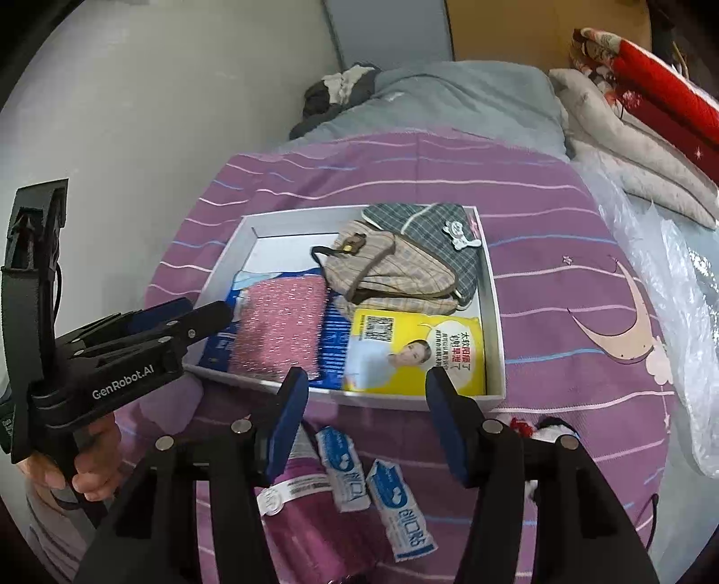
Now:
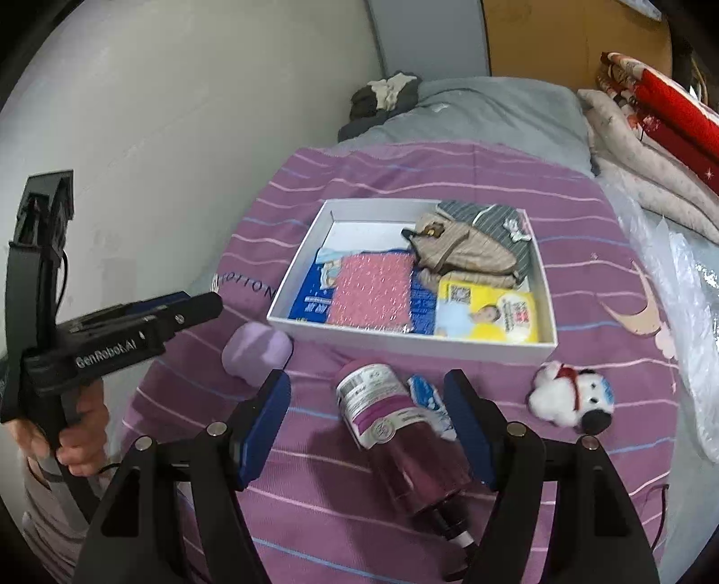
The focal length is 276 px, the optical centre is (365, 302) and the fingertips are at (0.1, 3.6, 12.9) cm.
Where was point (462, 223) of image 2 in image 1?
[387, 232]
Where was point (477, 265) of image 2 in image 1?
[400, 289]
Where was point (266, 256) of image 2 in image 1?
[185, 285]
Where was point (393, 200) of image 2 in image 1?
[318, 208]
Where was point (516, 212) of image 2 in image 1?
[462, 211]
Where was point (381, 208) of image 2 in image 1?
[307, 219]
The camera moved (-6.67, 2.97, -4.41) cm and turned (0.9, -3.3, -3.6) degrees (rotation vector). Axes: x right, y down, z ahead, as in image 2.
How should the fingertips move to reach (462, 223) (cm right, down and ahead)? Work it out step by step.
Same point in image 1: (387, 232)
Lens distortion: too large to triangulate
Depth by eye ~ 26.8 cm
Right of the camera ~ 10.2 cm
Down from the camera ~ -8.3 cm
From the fingertips = (right, down, depth) - fingertips = (10.2, -8.3, 26.8) - (0.1, 3.6, 12.9) = (10.1, -11.9, 13.9) cm
Between the fingers? no
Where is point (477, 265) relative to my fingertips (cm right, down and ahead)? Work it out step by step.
Same point in image 1: (400, 289)
Lens distortion: too large to triangulate
Depth by eye ~ 24.2 cm
Right of the camera ~ 10.5 cm
Down from the camera ~ -3.4 cm
From the fingertips = (right, down, depth) - fingertips = (10.5, -3.4, 24.2) - (0.1, 3.6, 12.9) = (10.4, -7.0, 11.3) cm
Between the fingers? no
